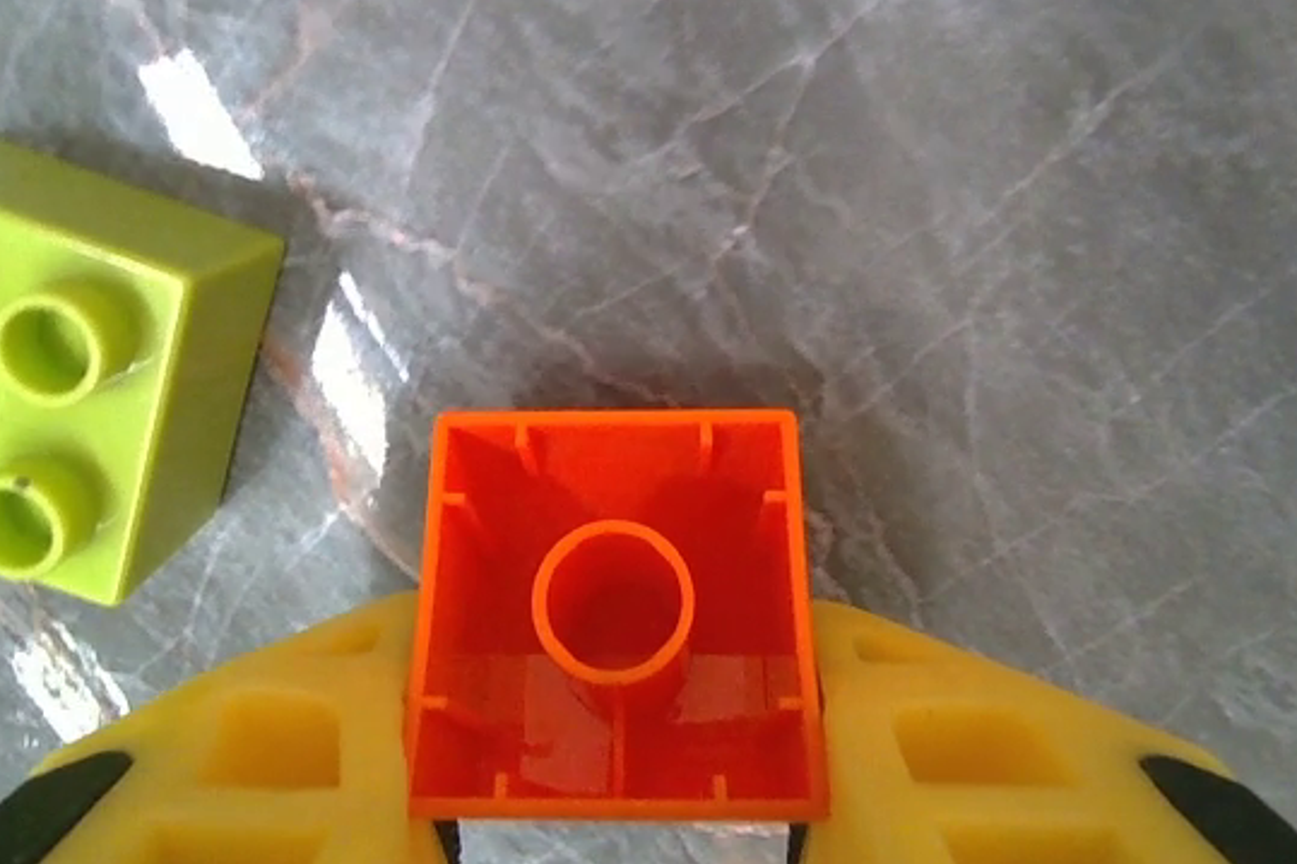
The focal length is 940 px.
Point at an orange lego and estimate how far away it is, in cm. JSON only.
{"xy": [672, 655], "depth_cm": 7.0}
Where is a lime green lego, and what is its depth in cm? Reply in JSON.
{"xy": [56, 318], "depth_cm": 7.7}
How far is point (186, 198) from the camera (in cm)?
9.2
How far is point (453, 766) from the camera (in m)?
0.062
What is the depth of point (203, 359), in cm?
8.2
